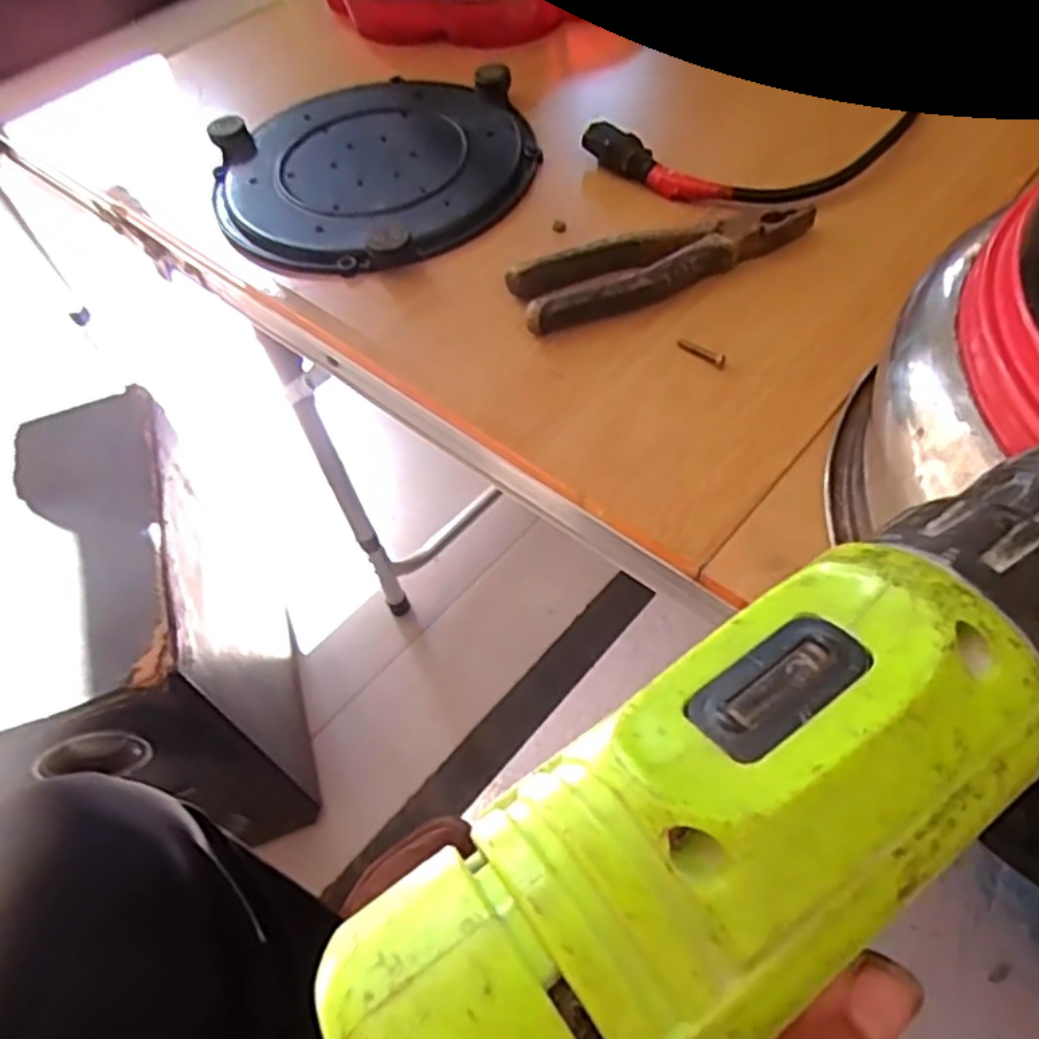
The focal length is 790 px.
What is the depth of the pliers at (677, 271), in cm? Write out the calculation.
Edge pixels: (514, 297), (817, 213)
Physical size parallel to the image plane ~ 16.5 cm
Size in the image = sqrt((817 - 514)**2 + (297 - 213)**2) = 314 px
Depth = focal length * physical size / size in the image = 790 * 16.5 / 314 = 41.5 cm
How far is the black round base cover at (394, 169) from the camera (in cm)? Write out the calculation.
Edge pixels: (215, 215), (538, 144)
Physical size parallel to the image plane ~ 20.4 cm
Size in the image = sqrt((538 - 215)**2 + (215 - 144)**2) = 331 px
Depth = focal length * physical size / size in the image = 790 * 20.4 / 331 = 48.7 cm
